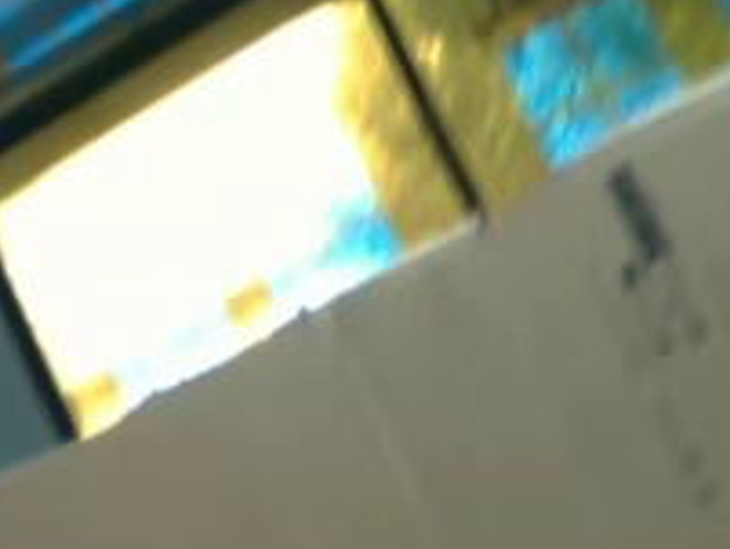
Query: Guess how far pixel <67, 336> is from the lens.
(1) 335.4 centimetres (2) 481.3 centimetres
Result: 1
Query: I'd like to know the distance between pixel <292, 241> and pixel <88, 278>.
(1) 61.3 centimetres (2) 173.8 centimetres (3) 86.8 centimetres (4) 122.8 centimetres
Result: 1
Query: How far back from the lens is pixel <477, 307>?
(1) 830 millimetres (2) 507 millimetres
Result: 1
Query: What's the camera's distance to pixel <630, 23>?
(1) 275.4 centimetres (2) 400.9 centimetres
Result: 1
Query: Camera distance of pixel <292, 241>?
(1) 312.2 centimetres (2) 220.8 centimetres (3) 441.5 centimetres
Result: 1
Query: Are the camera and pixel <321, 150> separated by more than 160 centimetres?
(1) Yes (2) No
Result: 1
